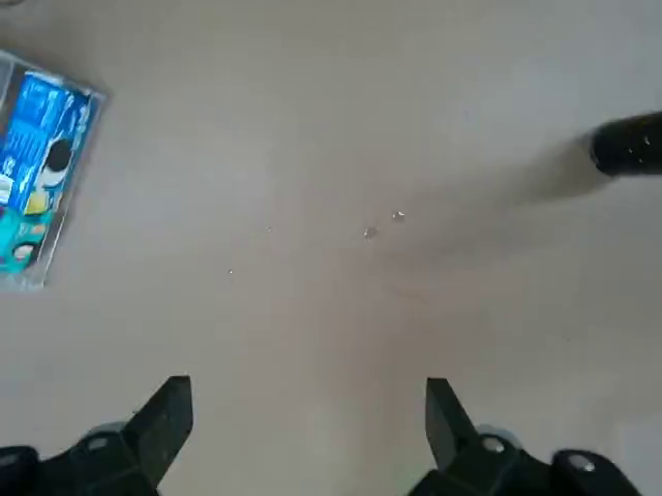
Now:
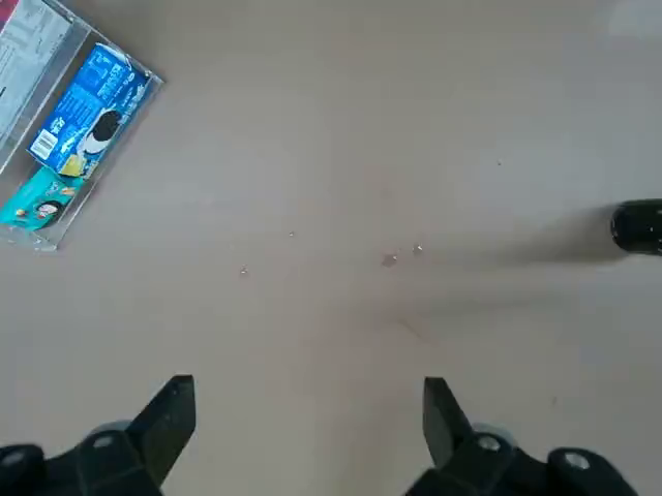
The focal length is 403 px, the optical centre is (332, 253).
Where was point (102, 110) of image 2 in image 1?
[50, 140]
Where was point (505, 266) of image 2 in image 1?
[489, 215]
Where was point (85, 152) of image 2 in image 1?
[44, 187]
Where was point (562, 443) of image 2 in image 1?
[574, 375]
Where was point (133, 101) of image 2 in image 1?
[81, 124]
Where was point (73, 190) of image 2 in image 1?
[44, 226]
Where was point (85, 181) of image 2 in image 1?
[54, 214]
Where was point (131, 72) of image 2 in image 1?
[70, 95]
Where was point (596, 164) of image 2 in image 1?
[566, 92]
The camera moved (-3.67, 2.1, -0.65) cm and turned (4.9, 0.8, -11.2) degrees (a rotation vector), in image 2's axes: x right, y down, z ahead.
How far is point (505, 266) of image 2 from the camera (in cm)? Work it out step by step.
Same point in image 1: (489, 215)
Lens distortion: small
With the camera's turn undone = (489, 215) rotated by (-4.9, -0.8, 11.2) degrees = (483, 280)
Shift in x = 483 - 505 = -22 px
Pixels from centre = 483 - 332 = 151 px
Depth = (focal length × move right - pixels from centre × move ahead) / shift = (403 × (-3.67) - 151 × (-0.65)) / (-22) = (-1479.01 - (-98.15)) / (-22) = -1380.86 / (-22) = 62.8 cm
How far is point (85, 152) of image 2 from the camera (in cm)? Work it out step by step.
Same point in image 1: (44, 187)
Lens distortion: small
With the camera's turn undone = (44, 187) rotated by (-4.9, -0.8, 11.2) degrees = (55, 167)
Shift in x = 55 - 85 = -30 px
Pixels from centre = 55 - 332 = -277 px
Depth = (focal length × move right - pixels from centre × move ahead) / shift = (403 × (-3.67) - (-277) × (-0.65)) / (-30) = (-1479.01 - 180.05) / (-30) = -1659.06 / (-30) = 55.3 cm
